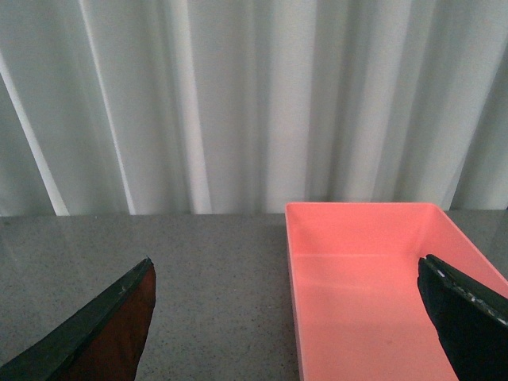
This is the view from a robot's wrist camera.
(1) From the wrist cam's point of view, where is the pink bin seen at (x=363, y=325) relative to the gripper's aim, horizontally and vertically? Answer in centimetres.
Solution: Right by 14.0 centimetres; down by 29.8 centimetres.
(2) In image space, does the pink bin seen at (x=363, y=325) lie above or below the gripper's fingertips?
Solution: Below.
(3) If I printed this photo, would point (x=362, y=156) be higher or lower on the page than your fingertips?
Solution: Higher.
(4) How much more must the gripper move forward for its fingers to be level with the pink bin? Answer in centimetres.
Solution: 20.5 centimetres.
